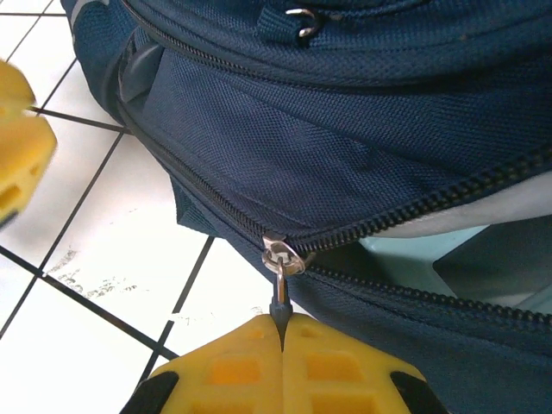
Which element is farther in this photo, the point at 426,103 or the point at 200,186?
the point at 200,186

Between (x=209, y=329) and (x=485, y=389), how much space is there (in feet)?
0.338

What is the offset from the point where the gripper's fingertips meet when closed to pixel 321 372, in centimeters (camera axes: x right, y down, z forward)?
(0.7, -0.1, -2.3)

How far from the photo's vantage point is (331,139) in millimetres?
86

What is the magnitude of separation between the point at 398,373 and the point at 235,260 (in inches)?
4.11

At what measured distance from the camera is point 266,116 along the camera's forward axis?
0.309 ft

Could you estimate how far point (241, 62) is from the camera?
8.8 cm

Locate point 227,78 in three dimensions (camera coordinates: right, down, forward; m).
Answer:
(-0.014, -0.038, 0.099)

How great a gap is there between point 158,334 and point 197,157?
3.53 inches

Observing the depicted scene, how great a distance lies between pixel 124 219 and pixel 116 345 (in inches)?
2.63

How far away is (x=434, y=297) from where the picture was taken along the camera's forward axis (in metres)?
0.077

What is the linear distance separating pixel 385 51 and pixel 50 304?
0.203 metres

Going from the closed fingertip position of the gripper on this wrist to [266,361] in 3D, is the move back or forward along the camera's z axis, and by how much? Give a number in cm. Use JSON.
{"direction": "back", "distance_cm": 2.6}

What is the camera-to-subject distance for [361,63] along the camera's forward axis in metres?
0.070

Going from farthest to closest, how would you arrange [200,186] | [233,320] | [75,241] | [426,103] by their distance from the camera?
[75,241]
[233,320]
[200,186]
[426,103]

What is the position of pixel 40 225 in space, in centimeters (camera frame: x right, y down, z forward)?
(-14.8, 0.9, 21.2)

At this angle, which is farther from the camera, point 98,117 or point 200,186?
point 98,117

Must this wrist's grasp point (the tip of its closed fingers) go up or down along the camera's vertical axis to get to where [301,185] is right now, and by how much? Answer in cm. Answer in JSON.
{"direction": "up", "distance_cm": 4.1}

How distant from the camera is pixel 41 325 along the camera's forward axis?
180 millimetres

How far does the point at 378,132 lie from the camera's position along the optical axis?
7.8 centimetres

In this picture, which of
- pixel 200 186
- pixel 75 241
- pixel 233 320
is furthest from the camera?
pixel 75 241

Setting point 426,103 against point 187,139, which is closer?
point 426,103

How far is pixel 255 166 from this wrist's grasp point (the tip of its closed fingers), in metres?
0.048

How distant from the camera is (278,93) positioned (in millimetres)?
88

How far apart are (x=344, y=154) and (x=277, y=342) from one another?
4.7 cm

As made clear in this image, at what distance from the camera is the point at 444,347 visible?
3.34 inches

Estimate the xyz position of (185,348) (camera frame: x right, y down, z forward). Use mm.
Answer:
(-40, 61, 149)
